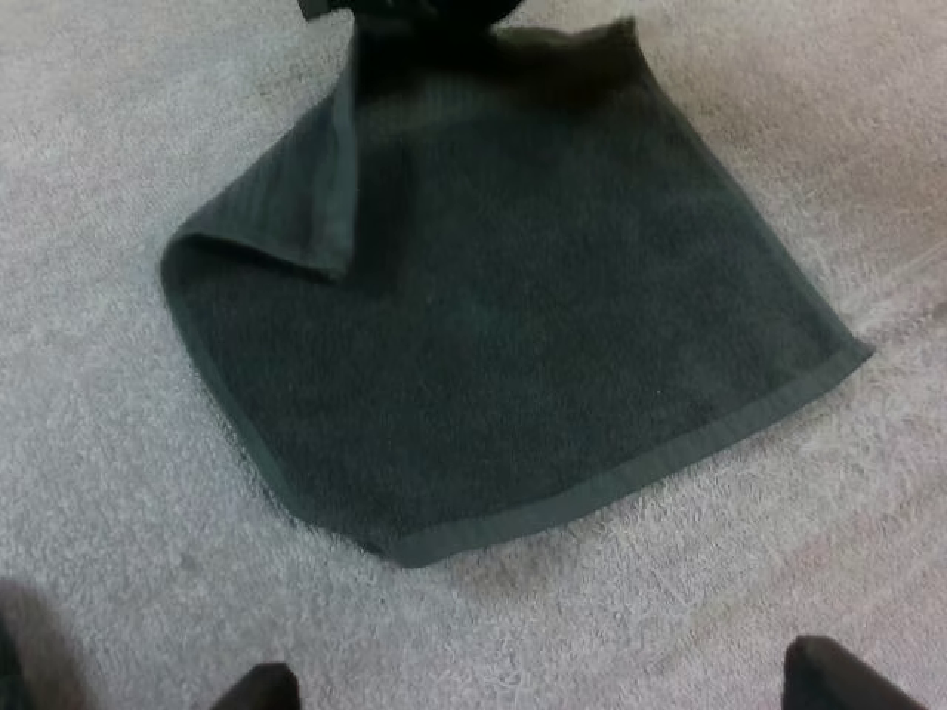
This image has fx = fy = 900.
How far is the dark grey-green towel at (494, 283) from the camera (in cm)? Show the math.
Real size ≈ 27.6 cm
Edge pixels: (253, 459), (697, 136)
Apparent size = sqrt((697 - 253)^2 + (459 - 136)^2) = 549 px
Distance from the camera = focal length * real size / apparent size = 900 * 27.6 / 549 = 45.2 cm
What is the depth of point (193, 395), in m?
0.383
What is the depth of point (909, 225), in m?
0.465
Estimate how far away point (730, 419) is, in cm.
42.0
